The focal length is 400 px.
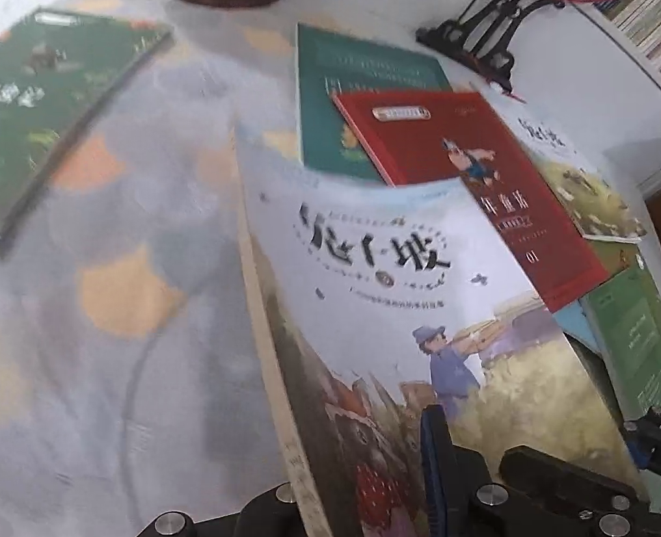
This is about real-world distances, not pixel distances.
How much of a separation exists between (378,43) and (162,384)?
0.392 metres

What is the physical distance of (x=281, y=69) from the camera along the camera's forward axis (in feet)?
1.019

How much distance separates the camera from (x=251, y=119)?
26.7cm

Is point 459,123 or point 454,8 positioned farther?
point 454,8

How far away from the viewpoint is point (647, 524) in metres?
0.075

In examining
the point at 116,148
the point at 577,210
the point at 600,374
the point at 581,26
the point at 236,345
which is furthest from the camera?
the point at 581,26

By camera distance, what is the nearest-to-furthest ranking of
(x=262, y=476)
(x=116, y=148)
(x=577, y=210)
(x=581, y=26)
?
(x=262, y=476)
(x=116, y=148)
(x=577, y=210)
(x=581, y=26)

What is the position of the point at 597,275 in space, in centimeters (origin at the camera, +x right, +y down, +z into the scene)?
(22.5, 0.0, 28.7)

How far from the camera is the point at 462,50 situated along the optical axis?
18.88 inches

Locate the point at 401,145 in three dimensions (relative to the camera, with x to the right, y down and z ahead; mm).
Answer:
(51, -92, 286)

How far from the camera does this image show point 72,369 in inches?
6.00

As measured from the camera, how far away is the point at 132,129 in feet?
0.745

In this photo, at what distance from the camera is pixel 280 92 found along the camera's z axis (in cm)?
29.3

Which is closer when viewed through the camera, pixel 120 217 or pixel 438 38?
pixel 120 217

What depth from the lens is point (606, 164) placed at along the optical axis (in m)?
0.547

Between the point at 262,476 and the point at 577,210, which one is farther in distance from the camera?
the point at 577,210

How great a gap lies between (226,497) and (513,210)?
0.275 meters

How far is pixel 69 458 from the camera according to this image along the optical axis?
133 millimetres

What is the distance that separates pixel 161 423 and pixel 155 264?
0.259 feet

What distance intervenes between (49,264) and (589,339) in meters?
0.363

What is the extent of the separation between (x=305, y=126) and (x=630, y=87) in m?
0.550

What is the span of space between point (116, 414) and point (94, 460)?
0.024 metres

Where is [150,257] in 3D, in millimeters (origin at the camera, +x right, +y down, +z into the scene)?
(-94, -8, 193)
